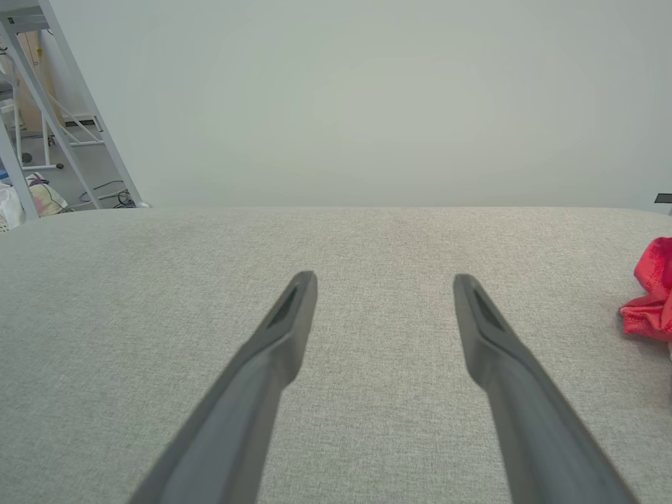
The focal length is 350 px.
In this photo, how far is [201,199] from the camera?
0.865 m

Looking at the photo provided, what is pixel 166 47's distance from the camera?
0.662m

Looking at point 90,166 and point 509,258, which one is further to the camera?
point 90,166

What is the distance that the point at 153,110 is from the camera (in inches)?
29.62

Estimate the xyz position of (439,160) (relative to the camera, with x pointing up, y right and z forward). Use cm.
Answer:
(17.8, 20.0, 65.0)

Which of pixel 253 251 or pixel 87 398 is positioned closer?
pixel 87 398

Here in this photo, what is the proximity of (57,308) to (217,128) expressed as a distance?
0.477 meters

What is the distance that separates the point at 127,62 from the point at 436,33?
0.595 meters

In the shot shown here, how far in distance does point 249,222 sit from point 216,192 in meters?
0.393

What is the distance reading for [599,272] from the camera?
1.057 feet

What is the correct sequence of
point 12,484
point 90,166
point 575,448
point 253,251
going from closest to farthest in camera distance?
point 575,448, point 12,484, point 253,251, point 90,166

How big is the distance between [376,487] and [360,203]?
602 millimetres

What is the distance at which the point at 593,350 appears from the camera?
250 mm

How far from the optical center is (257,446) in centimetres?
6.8

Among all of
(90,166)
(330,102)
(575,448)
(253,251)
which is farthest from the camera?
(90,166)

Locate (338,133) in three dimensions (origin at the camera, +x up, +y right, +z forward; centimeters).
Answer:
(23.2, 0.5, 67.2)

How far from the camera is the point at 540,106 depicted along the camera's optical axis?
547mm

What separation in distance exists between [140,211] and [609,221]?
708 mm

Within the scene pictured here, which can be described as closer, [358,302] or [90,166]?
[358,302]

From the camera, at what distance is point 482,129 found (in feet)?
1.950

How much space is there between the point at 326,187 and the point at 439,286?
47.3cm

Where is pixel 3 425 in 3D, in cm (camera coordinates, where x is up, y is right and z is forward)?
(-13.5, -25.8, 27.9)

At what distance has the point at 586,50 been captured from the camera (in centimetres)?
48.5
